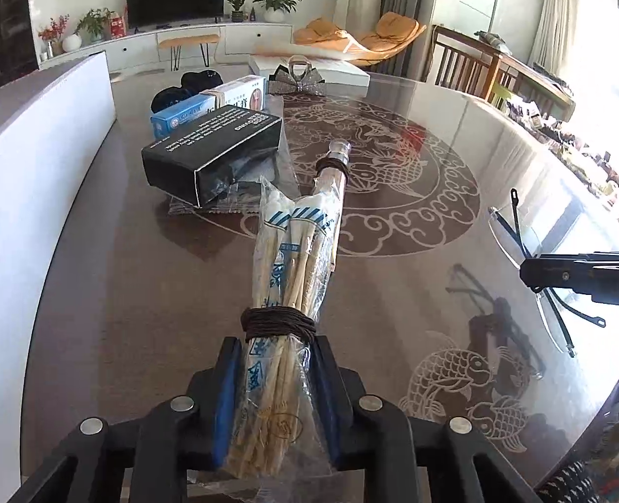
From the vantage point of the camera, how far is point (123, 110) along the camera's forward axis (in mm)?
341

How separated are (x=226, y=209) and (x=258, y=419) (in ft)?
0.54

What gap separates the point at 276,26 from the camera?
7.268 feet

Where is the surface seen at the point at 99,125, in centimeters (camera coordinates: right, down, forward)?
(-21.6, -13.9, 24.5)

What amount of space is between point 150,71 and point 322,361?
2.90 meters

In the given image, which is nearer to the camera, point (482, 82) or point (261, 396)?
point (261, 396)

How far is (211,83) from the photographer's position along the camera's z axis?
1.080ft

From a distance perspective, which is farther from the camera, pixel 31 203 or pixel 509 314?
pixel 509 314

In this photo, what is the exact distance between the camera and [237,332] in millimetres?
156

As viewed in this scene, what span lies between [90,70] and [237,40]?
266.0cm

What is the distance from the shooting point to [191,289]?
169 millimetres

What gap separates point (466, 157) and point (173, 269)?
0.39 metres

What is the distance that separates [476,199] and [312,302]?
26.6cm

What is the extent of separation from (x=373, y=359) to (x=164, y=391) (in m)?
0.11

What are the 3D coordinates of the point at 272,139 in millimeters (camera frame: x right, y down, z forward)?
(-29, -93, 238)

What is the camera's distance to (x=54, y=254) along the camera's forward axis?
0.541 ft

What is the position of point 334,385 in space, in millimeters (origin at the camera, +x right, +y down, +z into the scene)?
(8, 39, 82)

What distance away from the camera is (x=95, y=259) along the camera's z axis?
0.17 metres

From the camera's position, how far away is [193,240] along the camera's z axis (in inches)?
7.66

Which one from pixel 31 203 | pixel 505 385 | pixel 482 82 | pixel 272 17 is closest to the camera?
pixel 31 203

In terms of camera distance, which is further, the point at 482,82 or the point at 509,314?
the point at 482,82

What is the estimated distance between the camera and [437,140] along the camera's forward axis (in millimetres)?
384

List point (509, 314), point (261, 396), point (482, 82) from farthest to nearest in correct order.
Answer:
point (482, 82), point (509, 314), point (261, 396)
